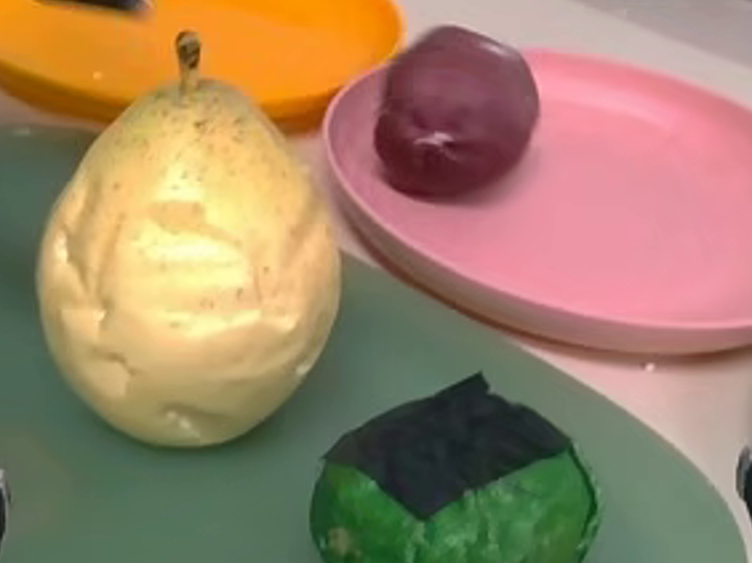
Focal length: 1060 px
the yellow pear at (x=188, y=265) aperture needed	2.7 in
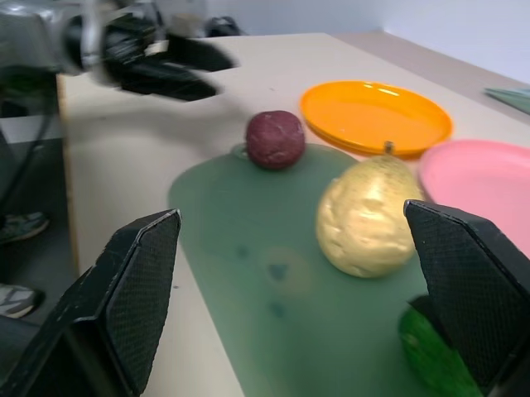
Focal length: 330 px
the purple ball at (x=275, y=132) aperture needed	2.1 in
